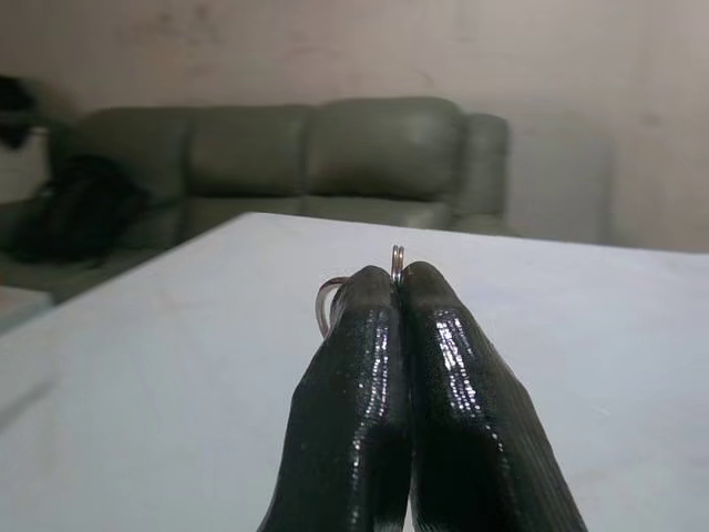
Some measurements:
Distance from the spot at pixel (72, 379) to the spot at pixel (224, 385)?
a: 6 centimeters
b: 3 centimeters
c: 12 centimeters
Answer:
c
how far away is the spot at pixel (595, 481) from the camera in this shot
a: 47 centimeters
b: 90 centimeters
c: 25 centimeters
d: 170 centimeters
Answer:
c
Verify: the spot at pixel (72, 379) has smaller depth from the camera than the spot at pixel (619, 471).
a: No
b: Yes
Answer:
a
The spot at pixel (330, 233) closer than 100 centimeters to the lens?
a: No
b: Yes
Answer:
b
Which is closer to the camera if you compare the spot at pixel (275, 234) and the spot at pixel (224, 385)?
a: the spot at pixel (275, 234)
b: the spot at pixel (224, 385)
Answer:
b
